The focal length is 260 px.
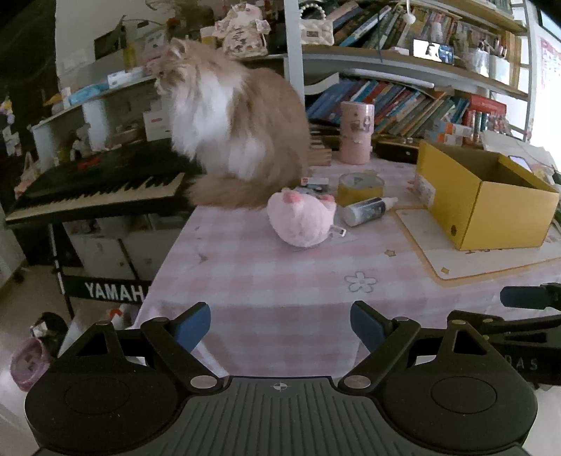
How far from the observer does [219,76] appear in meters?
0.382

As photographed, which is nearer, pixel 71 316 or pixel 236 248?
pixel 236 248

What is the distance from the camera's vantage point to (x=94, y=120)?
0.776 metres

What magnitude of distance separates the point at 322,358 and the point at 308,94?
0.772 m

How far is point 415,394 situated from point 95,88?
3.902 ft

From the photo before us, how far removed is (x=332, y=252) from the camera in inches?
14.11

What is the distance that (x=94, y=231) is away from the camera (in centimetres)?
103.1

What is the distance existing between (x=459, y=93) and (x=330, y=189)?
79.2cm

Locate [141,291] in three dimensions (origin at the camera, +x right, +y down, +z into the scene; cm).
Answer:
(-52.9, 18.4, 87.2)

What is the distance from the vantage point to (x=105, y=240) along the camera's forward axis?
1.045 meters

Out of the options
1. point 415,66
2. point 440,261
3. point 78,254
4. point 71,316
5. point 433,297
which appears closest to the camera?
point 433,297

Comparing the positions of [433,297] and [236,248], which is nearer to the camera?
[433,297]

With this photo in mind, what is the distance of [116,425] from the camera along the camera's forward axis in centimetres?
3.8

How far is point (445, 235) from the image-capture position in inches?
14.90

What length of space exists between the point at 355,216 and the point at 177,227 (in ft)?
2.790

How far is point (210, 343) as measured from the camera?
1.111 feet

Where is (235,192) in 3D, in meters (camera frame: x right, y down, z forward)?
(-0.088, -0.094, 0.484)

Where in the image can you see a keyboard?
[98, 186]
